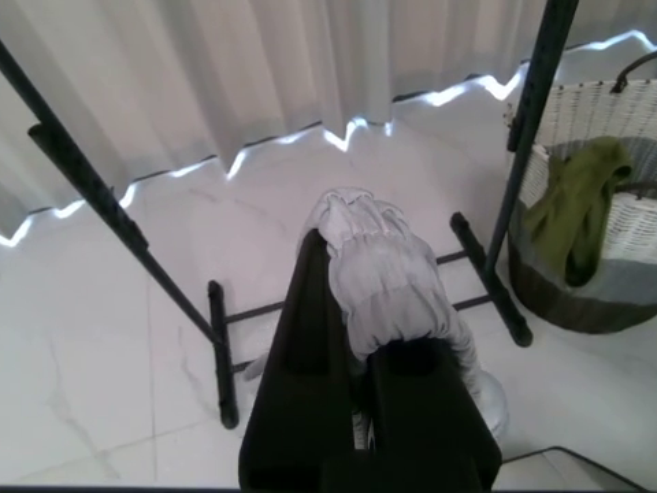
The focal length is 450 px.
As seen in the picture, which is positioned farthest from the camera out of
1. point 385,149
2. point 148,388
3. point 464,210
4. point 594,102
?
point 385,149

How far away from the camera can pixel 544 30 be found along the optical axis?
0.647m

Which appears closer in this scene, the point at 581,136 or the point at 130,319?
the point at 581,136

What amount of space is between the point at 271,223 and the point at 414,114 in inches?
25.73

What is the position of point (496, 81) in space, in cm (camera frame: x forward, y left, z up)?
(159.4, -59.0, 58.3)

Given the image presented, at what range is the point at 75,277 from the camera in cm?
133.4

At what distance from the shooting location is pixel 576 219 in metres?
0.727

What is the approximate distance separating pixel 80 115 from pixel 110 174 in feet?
0.700

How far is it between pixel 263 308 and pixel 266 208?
1.178 ft

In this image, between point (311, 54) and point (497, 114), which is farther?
point (497, 114)

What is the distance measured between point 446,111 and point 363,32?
0.441 meters

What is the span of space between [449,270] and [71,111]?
117.2 cm

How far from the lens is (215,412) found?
1047 mm

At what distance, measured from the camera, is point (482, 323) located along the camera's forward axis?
1.102m

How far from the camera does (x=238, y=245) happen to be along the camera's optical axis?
1339 mm

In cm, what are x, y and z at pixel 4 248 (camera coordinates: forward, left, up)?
(143.5, 110.6, -0.7)

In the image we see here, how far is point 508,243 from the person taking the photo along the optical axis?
1.089 meters

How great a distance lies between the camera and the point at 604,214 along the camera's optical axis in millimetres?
708

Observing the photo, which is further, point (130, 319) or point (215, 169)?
point (215, 169)

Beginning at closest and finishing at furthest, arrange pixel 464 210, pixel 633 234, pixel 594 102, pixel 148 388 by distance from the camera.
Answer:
pixel 633 234 < pixel 594 102 < pixel 148 388 < pixel 464 210

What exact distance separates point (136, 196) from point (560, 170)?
51.17 inches

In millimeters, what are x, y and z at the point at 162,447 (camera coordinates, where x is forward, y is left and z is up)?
(1013, 392, -474)

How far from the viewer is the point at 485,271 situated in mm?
1134
